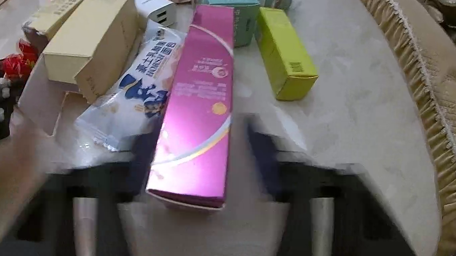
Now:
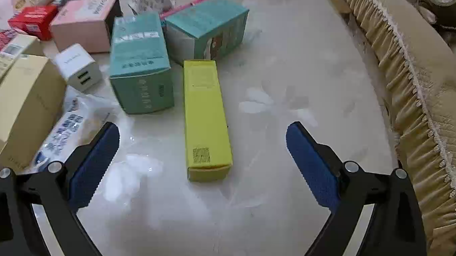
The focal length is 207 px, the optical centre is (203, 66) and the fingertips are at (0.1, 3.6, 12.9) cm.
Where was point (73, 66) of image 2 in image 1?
[151, 6]
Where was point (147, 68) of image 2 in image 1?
[241, 1]
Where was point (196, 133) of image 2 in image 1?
[288, 53]
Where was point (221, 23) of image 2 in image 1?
out of view
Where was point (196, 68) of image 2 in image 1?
[271, 12]
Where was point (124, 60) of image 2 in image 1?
out of view
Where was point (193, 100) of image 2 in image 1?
[277, 32]
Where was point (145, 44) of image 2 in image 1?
out of view
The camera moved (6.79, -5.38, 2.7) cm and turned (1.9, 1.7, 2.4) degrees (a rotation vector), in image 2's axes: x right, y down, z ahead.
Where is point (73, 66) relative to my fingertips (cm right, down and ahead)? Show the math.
Match in image 1: (151, 6)
Lens distortion: too large to triangulate
Estimated depth ≈ 17.6 cm
Right of the camera ≈ -12.9 cm
Down from the camera ≈ 0.0 cm
From the fingertips = (right, down, depth) - fingertips = (-12.9, 0.0, 17.6) - (0.1, 3.6, 12.9) = (-13.0, -3.6, 4.7) cm
Would closing now pinch that exact spot? no
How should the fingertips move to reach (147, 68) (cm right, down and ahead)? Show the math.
Match in image 1: (241, 1)
Lens distortion: small
Corrected for the turn = (241, 1) rotated by (-1.9, -1.7, -2.4) degrees = (232, 7)
Shift in x = 232 - 147 = 85 px
Pixels from centre = 232 - 203 = 29 px
Depth = (focal length × move right - pixels from centre × move ahead) / shift = (207 × 6.79 - 29 × 2.7) / 85 = (1405.53 - 78.3) / 85 = 1327.23 / 85 = 15.6 cm
Right of the camera ≈ -4.4 cm
Down from the camera ≈ 0.2 cm
From the fingertips = (right, down, depth) - fingertips = (-4.4, 0.2, 15.6) - (0.1, 3.6, 12.9) = (-4.5, -3.4, 2.7) cm
Would closing now pinch that exact spot? no
